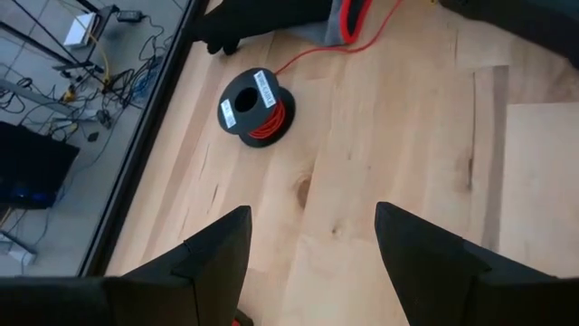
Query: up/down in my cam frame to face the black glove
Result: Up
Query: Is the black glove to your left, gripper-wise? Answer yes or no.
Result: Yes
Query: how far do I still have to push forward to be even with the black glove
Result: 25.2 cm
